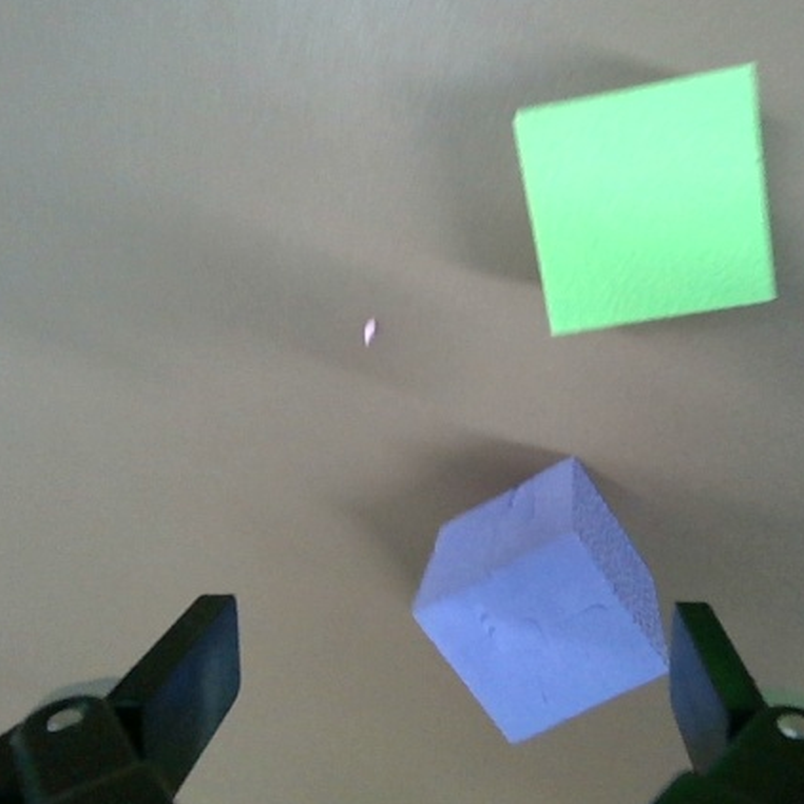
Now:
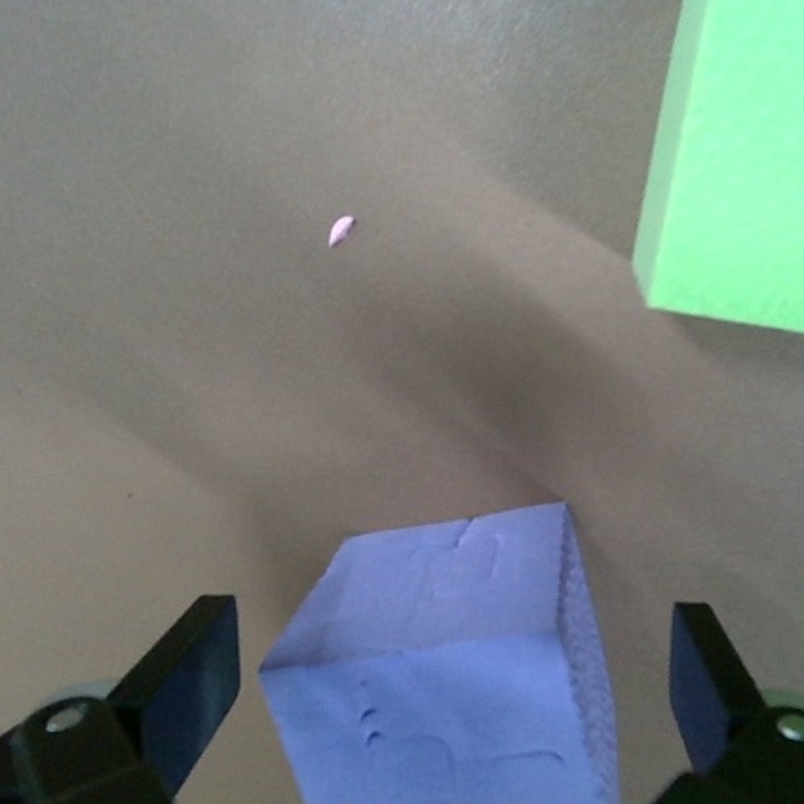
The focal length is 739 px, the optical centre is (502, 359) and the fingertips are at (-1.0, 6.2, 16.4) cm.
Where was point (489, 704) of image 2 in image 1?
[551, 589]
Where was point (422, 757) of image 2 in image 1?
[524, 633]
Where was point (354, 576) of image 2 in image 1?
[453, 546]
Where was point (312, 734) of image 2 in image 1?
[455, 641]
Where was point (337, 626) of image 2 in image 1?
[450, 574]
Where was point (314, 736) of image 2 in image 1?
[457, 641]
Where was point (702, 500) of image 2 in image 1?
[659, 426]
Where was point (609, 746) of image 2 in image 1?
[644, 592]
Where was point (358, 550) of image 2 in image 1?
[451, 529]
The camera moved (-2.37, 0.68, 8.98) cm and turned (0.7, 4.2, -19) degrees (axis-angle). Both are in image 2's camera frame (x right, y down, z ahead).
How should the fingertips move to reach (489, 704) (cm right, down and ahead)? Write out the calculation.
Match in image 1: (551, 589)
Lens distortion: small
Corrected for the turn = (551, 589) rotated by (-0.7, -4.2, 19) degrees = (418, 594)
Disparity in y = 594 − 704 = -110 px
Pixels from centre = 594 − 359 = 235 px
Depth = (focal length × move down − pixels from centre × move ahead) / disparity = (739 × 0.68 − 235 × 8.98) / (-110) = (502.52 − 2110.3) / (-110) = -1607.78 / (-110) = 14.6 cm
Right of the camera = (x − centre x) × depth / focal length = (489 − 502) × 14.6 / 739 = -0.3 cm
Down from the camera = (y − centre y) × depth / focal length = (704 − 359) × 14.6 / 739 = 6.8 cm
From the fingertips = (right, down, depth) − fingertips = (-0.3, 6.8, 14.6) − (-1.0, 6.2, 16.4) = (0.7, 0.6, -1.8) cm
Between the fingers? yes
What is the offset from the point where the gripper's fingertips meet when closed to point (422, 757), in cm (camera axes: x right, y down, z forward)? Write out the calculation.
Match in image 1: (524, 633)
Lens distortion: small
Corrected for the turn = (524, 633) rotated by (-0.7, -4.2, 19) degrees = (378, 628)
Disparity in y = 628 − 757 = -129 px
Pixels from centre = 628 − 359 = 269 px
Depth = (focal length × move down − pixels from centre × move ahead) / disparity = (739 × 0.68 − 269 × 8.98) / (-129) = (502.52 − 2415.62) / (-129) = -1913.1 / (-129) = 14.8 cm
Right of the camera = (x − centre x) × depth / focal length = (422 − 502) × 14.8 / 739 = -1.6 cm
Down from the camera = (y − centre y) × depth / focal length = (757 − 359) × 14.8 / 739 = 8.0 cm
From the fingertips = (right, down, depth) − fingertips = (-1.6, 8.0, 14.8) − (-1.0, 6.2, 16.4) = (-0.6, 1.8, -1.6) cm
Between the fingers? maybe
